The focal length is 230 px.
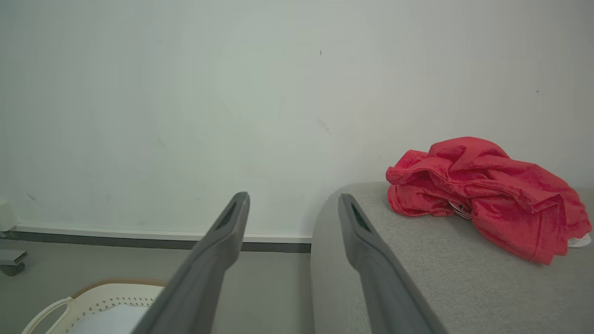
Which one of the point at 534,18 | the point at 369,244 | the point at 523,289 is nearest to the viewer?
the point at 369,244

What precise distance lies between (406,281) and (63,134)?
859mm

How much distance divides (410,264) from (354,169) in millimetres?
378

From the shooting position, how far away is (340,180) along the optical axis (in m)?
0.65

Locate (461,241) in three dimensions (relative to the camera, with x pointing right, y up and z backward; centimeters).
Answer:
(22.5, -7.8, -30.0)

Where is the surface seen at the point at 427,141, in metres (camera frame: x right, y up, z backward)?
(0.349, 0.116, -0.595)

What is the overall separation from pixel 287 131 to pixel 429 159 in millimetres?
349

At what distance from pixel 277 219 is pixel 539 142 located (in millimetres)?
781

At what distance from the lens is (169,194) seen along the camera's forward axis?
2.200ft

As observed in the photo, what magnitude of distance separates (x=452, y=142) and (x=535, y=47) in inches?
17.92

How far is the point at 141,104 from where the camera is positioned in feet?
1.81

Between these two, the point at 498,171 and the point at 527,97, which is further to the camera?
the point at 527,97

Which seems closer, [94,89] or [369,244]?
[369,244]

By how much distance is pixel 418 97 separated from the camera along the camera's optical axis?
1.784 feet

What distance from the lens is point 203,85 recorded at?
535 mm

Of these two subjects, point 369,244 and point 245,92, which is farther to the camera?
point 245,92

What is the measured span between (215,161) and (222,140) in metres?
0.07

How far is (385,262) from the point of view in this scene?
0.07 m

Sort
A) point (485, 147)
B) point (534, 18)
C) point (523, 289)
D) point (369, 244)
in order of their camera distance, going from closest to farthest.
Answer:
1. point (369, 244)
2. point (523, 289)
3. point (485, 147)
4. point (534, 18)

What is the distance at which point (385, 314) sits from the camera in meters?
0.06

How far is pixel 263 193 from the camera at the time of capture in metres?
0.67

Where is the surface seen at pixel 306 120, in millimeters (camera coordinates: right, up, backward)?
(26, 163, -571)

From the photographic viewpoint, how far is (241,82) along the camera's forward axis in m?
0.53
